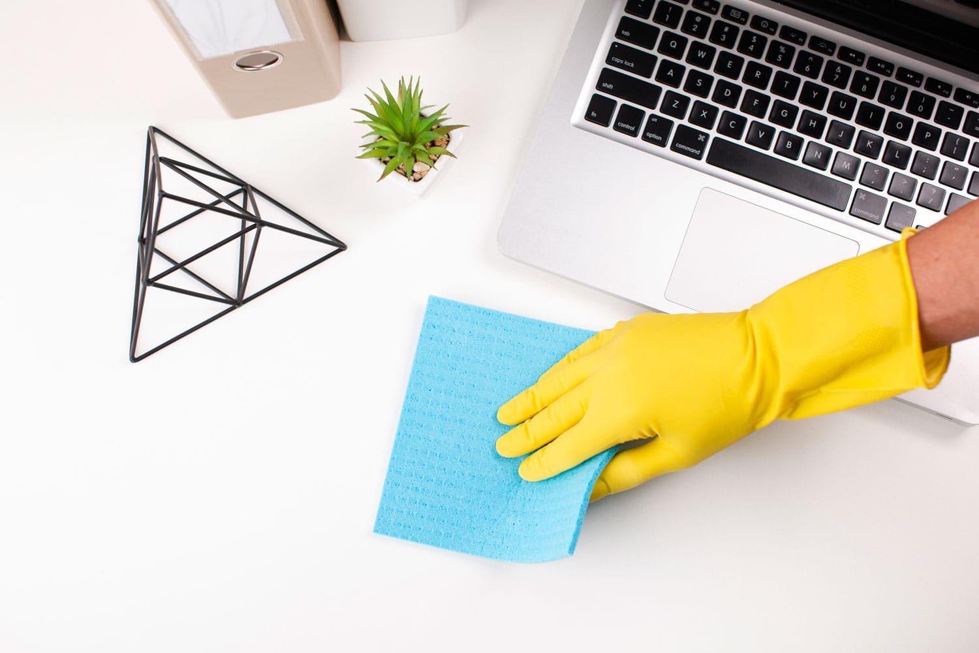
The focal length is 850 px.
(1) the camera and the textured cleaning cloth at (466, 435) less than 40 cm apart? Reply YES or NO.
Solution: NO
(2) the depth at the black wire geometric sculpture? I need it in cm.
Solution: 56.0
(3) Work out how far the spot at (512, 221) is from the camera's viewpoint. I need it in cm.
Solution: 54.7
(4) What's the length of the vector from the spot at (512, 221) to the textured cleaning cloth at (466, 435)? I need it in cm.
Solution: 14.0
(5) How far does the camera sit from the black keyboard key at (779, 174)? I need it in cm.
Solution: 54.9
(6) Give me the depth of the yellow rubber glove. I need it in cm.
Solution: 49.8
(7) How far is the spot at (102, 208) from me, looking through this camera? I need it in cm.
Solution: 56.2
